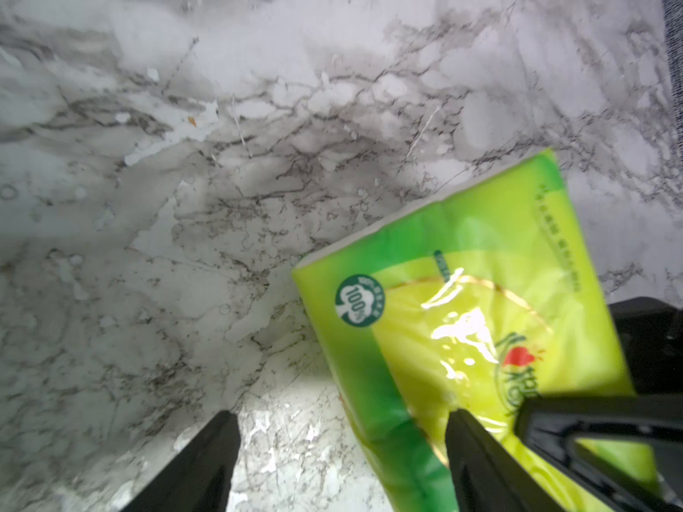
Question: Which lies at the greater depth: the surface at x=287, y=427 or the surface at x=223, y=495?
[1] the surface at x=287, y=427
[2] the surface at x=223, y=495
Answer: 1

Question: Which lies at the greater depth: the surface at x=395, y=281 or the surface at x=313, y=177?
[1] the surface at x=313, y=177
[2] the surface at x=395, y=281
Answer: 1

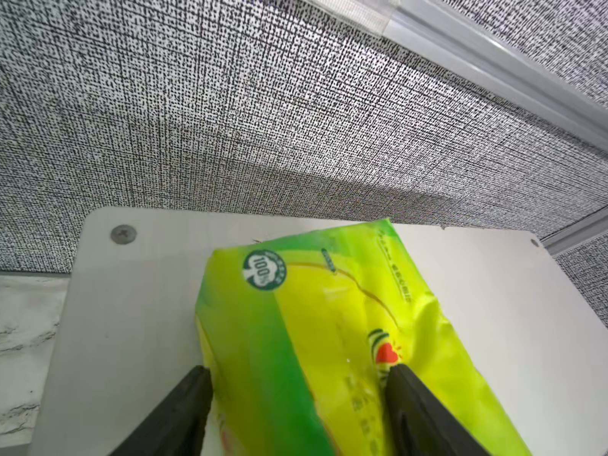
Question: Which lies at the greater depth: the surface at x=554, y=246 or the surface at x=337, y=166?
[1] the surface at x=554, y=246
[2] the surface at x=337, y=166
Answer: 1

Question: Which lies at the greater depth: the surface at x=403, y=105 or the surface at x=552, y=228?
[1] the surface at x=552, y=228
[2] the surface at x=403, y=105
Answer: 1

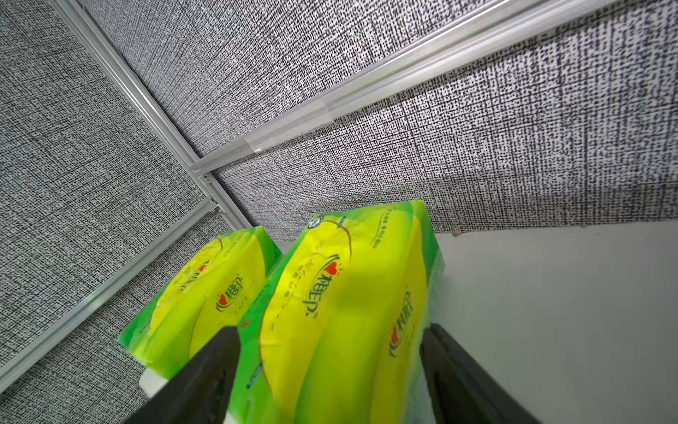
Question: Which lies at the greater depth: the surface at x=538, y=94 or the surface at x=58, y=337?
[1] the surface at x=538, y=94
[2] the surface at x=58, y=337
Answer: 2

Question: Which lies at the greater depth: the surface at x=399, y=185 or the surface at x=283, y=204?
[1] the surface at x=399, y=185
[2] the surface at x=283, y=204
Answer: 2

